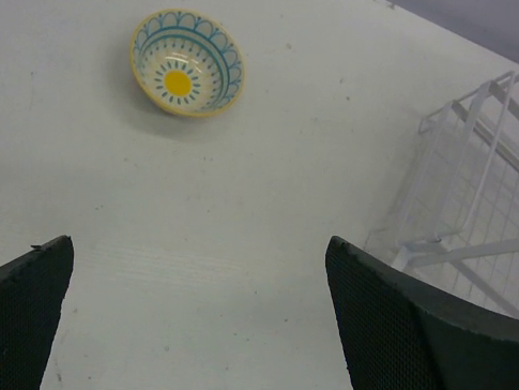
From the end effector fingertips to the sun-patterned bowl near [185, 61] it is 362 mm.
